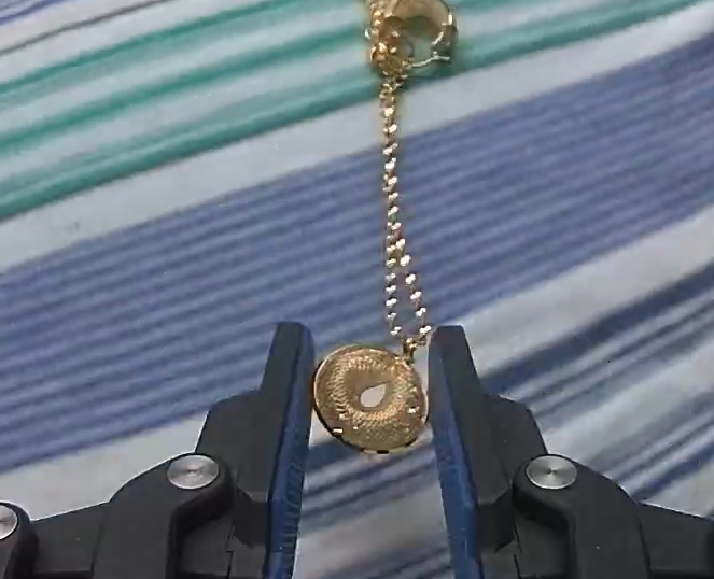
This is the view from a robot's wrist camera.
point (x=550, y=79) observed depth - 18 cm.
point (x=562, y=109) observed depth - 18 cm.
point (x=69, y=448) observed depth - 14 cm.
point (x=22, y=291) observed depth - 15 cm.
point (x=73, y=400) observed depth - 15 cm.
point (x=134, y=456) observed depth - 14 cm.
